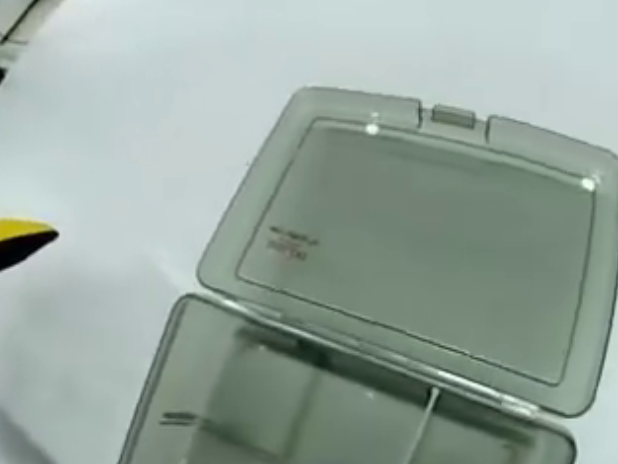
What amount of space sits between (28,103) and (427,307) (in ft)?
1.750

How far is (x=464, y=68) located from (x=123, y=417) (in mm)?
289

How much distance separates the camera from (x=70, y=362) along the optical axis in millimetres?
238

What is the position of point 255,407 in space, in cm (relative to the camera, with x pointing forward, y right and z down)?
(18.4, -2.6, 8.2)

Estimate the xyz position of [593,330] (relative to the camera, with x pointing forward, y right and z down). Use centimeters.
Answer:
(12.4, 10.4, 3.0)

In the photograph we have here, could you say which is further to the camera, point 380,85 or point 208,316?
point 380,85

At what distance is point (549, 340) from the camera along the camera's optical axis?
132mm

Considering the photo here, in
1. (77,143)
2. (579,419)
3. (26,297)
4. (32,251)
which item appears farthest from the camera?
(77,143)

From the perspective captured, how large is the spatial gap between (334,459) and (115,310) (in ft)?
0.533

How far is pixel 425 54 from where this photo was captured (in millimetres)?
243

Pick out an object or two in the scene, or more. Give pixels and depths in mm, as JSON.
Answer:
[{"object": "box", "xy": [198, 445], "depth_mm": 185}]

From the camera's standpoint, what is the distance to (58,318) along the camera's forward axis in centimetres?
25.8

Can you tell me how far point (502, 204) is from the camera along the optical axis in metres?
0.163

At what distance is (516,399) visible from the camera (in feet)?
0.383

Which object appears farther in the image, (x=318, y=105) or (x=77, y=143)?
(x=77, y=143)

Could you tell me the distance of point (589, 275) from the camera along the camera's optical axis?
5.38 inches

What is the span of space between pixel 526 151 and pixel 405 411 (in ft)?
0.418

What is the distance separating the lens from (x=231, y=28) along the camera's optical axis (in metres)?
0.322
